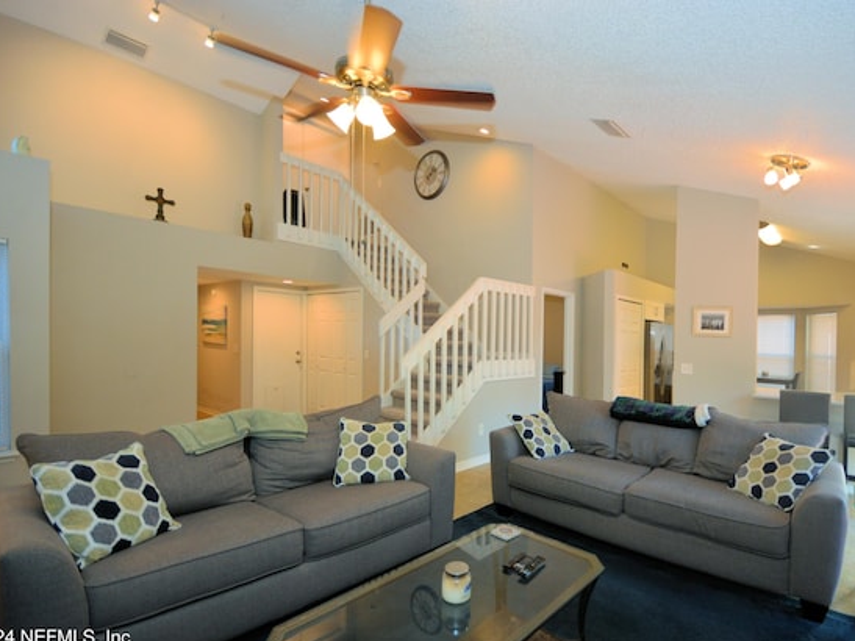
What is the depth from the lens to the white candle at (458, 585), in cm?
185.0
